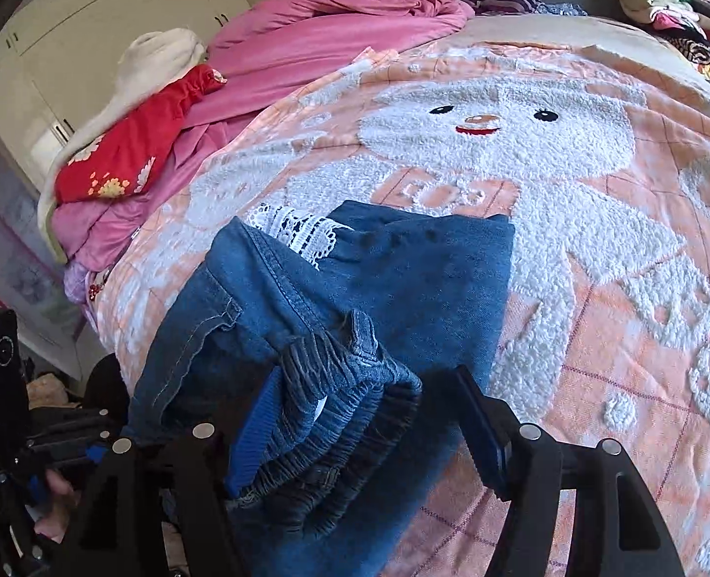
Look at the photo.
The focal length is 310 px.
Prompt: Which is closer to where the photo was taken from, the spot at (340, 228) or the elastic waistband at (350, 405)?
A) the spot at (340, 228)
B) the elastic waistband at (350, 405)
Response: B)

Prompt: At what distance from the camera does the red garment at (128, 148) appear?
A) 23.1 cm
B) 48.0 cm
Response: B)

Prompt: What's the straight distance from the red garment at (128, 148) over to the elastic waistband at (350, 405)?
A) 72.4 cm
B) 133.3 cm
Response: A)

